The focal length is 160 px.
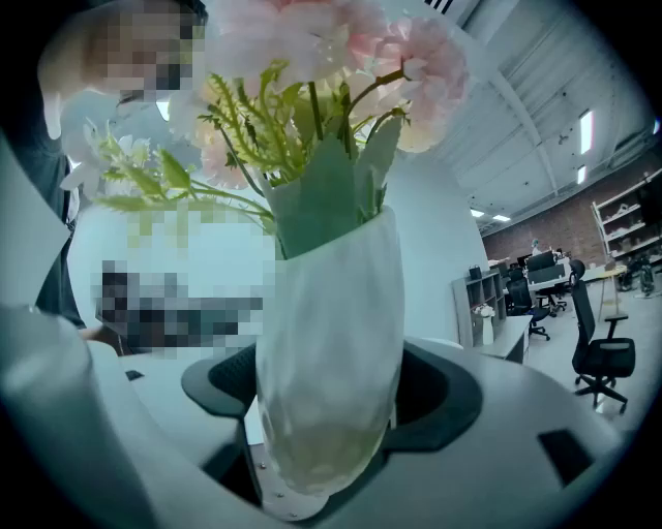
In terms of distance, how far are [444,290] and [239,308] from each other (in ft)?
5.076

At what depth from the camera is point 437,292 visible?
1.128 metres

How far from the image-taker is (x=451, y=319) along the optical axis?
43.55 inches

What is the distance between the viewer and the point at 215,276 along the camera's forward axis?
2.807 ft

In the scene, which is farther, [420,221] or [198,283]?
[420,221]

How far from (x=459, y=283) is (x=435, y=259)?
28.3 cm

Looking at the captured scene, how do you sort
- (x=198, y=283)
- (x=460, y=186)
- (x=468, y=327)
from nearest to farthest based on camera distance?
1. (x=198, y=283)
2. (x=468, y=327)
3. (x=460, y=186)

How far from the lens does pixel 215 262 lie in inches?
34.35

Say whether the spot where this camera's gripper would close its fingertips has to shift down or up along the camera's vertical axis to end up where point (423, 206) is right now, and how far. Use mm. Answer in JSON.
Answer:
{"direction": "up", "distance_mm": 596}

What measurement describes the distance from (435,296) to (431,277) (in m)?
0.156

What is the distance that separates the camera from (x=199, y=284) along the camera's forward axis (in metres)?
0.815

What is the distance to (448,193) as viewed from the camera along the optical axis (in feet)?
4.946

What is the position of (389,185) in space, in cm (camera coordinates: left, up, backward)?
(-51.8, 69.9, -128.1)

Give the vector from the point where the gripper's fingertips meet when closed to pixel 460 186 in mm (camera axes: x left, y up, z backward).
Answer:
(-1766, 1096, -1544)

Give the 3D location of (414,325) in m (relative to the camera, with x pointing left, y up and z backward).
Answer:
(-0.597, -0.462, -1.014)

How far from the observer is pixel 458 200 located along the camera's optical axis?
5.041 feet

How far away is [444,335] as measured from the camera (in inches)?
41.60

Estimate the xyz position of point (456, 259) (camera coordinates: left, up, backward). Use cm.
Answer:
(-120.2, 2.7, -127.4)

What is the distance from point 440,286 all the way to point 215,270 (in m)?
1.680

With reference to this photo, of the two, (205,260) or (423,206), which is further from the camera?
(423,206)

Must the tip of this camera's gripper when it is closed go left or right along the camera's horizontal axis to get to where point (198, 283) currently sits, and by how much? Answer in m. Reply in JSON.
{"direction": "left", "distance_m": 0.849}

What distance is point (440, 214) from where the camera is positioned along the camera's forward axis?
53.62 inches

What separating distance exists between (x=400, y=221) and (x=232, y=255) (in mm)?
1281

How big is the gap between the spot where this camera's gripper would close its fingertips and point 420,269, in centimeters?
125.1

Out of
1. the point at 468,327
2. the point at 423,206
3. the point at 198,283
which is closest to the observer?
the point at 198,283

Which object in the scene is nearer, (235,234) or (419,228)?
(235,234)

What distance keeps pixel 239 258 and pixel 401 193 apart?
1423 millimetres
